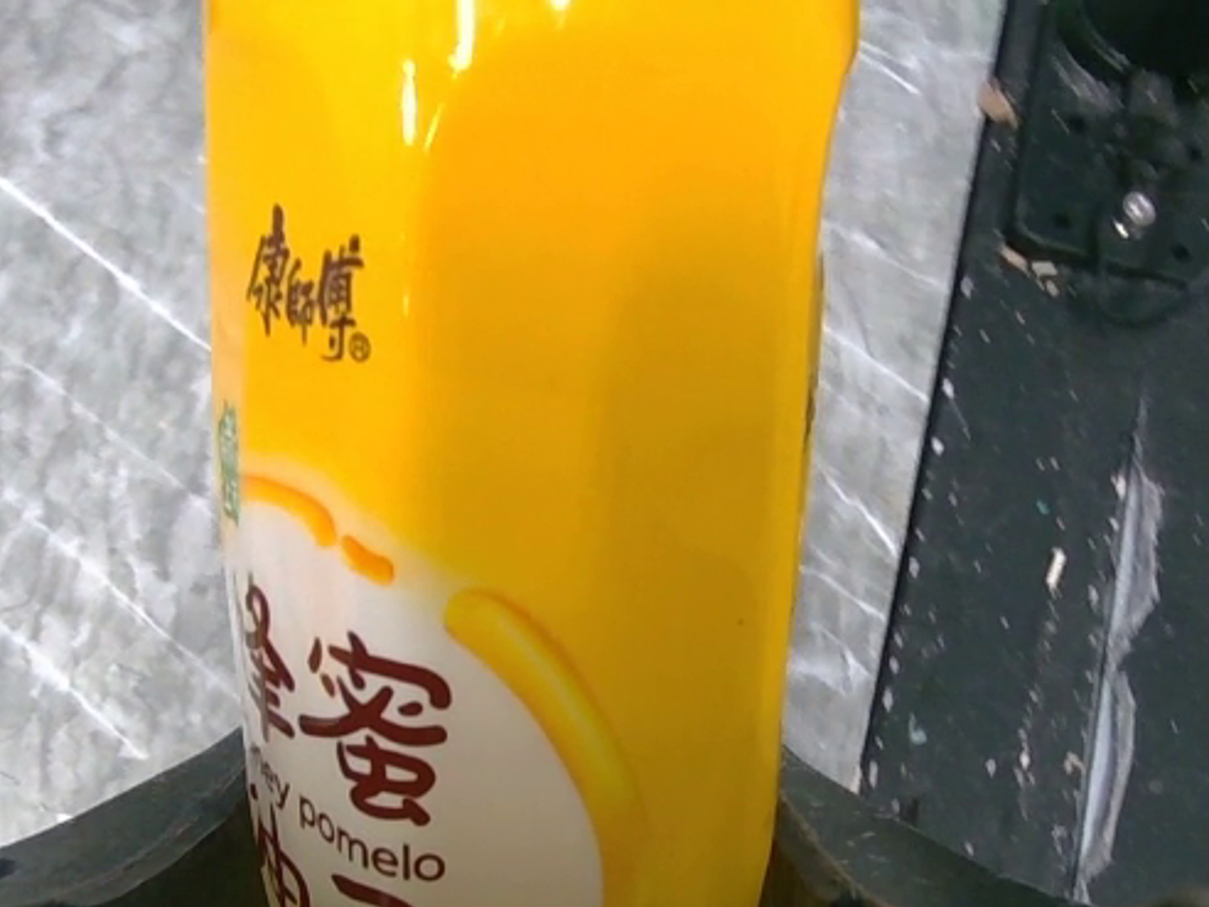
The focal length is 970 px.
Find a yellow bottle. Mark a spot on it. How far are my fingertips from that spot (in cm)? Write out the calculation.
Where the fingertips would meet: pixel (523, 705), depth ≈ 14.9 cm
Yellow bottle: pixel (512, 222), depth ≈ 5.5 cm
Forward = object depth - fingertip depth = 5.5 - 14.9 = -9.4 cm
Right of the fingertips ≈ 0.3 cm
Down from the fingertips ≈ -3.9 cm
Straight-line distance = sqrt(forward^2 + right^2 + down^2) = sqrt((-9.4)^2 + 0.3^2 + (-3.9)^2) = 10.2 cm
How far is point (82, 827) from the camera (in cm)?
8.9
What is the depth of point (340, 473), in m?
0.062
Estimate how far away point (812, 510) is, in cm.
29.5
